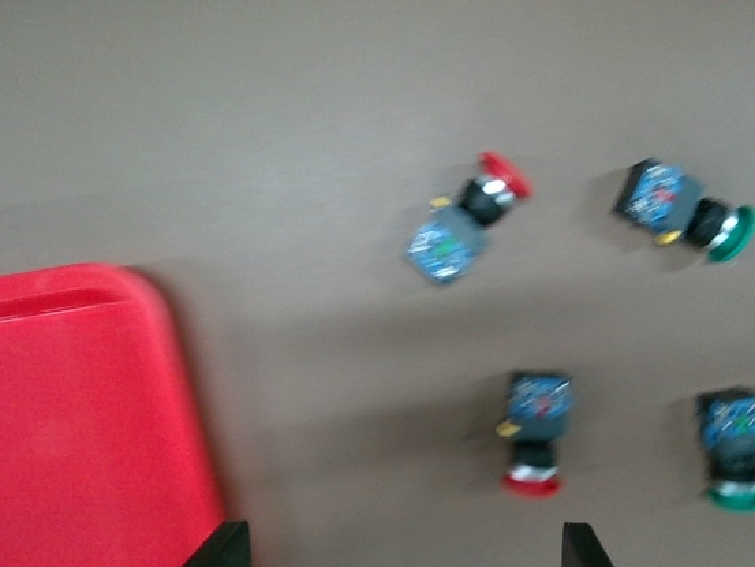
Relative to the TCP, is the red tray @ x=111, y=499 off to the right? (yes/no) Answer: no
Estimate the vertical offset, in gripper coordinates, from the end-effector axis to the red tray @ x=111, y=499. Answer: down by 6.0cm
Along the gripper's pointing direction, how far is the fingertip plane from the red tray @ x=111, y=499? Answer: 16.9cm
